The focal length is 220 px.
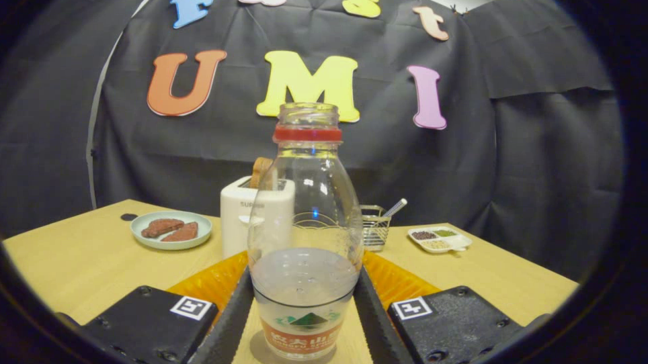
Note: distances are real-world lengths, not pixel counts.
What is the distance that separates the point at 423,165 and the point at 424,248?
0.404 meters

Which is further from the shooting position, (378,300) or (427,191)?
(427,191)

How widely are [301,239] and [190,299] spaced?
0.058 m

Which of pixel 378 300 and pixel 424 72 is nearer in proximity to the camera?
pixel 378 300

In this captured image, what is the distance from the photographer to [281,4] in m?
0.603

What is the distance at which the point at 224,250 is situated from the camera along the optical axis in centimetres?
33.7

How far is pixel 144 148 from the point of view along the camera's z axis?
0.583 m

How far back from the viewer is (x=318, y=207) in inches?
3.63

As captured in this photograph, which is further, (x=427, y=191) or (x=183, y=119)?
(x=427, y=191)

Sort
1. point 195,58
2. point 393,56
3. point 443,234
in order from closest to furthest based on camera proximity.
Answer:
point 443,234 < point 195,58 < point 393,56

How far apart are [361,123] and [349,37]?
41.4 cm

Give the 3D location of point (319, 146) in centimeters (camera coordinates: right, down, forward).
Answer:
(-0.2, -1.8, 9.4)

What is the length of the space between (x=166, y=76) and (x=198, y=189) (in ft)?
1.686

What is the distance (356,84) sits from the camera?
0.682 m

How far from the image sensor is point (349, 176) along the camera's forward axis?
694mm

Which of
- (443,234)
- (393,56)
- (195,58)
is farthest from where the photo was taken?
(393,56)

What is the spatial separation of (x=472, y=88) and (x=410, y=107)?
0.423 meters

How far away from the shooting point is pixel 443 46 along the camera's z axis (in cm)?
72.5

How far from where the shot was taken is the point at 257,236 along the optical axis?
9.6 centimetres

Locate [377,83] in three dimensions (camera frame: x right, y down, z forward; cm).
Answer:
(19.8, -39.4, 69.3)

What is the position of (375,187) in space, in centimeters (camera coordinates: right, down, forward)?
(16.9, 2.0, 71.2)

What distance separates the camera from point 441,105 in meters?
0.733

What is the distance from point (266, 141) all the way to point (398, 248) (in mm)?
503
